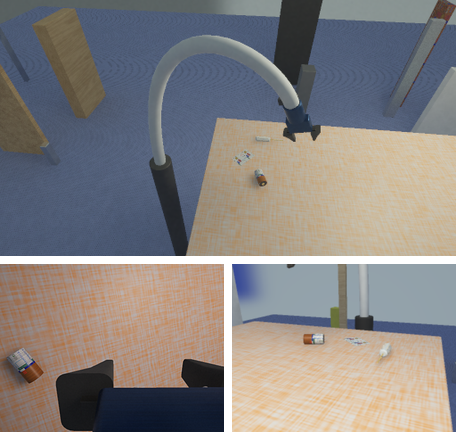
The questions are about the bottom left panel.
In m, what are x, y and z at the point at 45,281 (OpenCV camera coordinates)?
(-0.130, -0.131, 0.301)

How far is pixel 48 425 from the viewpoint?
1.079ft

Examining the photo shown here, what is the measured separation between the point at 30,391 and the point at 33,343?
0.097m

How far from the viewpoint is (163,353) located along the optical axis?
423 mm

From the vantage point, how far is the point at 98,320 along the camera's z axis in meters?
0.347

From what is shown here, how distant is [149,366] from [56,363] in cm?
23.5

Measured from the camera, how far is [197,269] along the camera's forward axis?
17.25 inches

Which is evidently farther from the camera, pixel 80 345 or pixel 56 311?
pixel 80 345

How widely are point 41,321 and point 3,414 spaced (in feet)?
0.646

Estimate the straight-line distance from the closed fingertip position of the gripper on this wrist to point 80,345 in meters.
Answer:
0.233

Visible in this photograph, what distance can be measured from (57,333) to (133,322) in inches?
7.12

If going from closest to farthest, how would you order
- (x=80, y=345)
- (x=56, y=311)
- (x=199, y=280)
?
(x=56, y=311), (x=80, y=345), (x=199, y=280)

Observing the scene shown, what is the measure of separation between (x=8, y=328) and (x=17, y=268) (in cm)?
11.2

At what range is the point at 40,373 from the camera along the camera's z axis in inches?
11.33

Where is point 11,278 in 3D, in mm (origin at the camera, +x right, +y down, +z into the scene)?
(-185, -128, 280)

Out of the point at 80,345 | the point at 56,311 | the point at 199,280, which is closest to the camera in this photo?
the point at 56,311

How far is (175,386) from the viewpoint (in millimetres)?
450

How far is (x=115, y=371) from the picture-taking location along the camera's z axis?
0.375 meters

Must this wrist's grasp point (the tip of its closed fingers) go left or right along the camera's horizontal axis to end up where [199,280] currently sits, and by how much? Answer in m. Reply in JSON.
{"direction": "right", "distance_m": 0.223}

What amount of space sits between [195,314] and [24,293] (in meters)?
0.441

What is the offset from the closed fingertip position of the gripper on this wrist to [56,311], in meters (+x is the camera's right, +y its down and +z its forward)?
(-0.143, -0.092, 0.185)

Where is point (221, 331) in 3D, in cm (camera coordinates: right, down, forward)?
(35.1, -5.3, 49.8)

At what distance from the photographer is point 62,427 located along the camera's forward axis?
341mm

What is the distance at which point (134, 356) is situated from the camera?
390 millimetres
